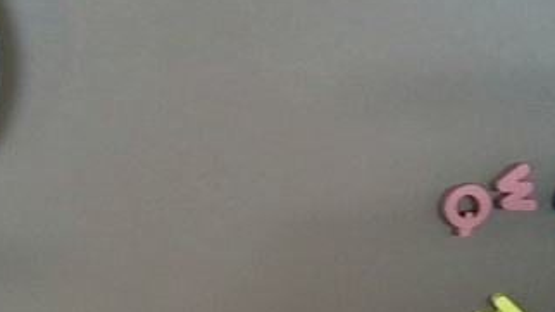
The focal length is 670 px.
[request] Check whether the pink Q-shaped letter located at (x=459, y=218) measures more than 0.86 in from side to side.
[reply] yes
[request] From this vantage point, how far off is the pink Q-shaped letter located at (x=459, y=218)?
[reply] about 19.0 in
